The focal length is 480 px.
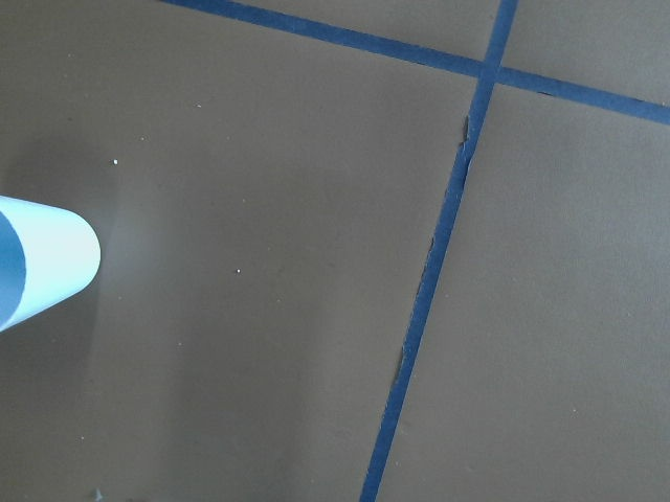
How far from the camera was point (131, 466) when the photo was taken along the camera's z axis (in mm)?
324

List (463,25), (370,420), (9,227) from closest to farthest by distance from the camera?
(9,227) → (463,25) → (370,420)

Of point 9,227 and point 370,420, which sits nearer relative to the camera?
point 9,227

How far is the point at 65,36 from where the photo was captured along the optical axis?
0.999 ft

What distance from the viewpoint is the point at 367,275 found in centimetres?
30.4

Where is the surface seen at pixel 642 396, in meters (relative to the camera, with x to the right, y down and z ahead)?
(0.191, 0.092, 0.300)

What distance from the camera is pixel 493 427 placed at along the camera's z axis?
307 millimetres

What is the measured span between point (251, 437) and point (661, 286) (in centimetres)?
27.4

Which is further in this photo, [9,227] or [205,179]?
[205,179]

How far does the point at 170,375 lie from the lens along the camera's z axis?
12.49 inches

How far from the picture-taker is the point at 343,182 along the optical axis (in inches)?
11.84

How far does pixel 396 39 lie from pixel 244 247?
0.159m

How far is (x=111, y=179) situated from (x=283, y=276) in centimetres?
12.7

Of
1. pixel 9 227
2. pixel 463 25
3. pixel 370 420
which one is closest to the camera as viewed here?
pixel 9 227

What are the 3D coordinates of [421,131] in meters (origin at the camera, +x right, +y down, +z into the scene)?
(0.053, -0.072, 0.295)

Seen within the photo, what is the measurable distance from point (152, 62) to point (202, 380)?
0.206 m

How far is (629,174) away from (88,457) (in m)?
0.392

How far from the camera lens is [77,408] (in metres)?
0.323

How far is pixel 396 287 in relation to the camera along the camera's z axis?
30.4cm

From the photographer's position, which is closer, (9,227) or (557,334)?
(9,227)

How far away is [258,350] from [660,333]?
0.251 m

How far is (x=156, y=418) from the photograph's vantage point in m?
0.320

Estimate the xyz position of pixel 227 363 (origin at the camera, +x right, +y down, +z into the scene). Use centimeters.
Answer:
(-7.0, 7.4, 31.4)
